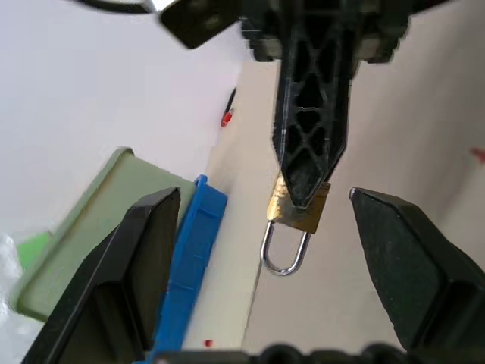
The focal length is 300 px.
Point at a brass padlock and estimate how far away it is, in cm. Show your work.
Position in the image: (282, 211)
Opposite edges: (266, 217), (314, 232)
Size in the image = sqrt((314 - 266)^2 + (232 - 217)^2) = 50 px
Physical size: about 2.0 cm
Depth = focal length * physical size / size in the image = 300 * 2.0 / 50 = 12.0 cm
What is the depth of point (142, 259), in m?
0.067
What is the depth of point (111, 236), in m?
0.071
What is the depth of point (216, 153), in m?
0.750
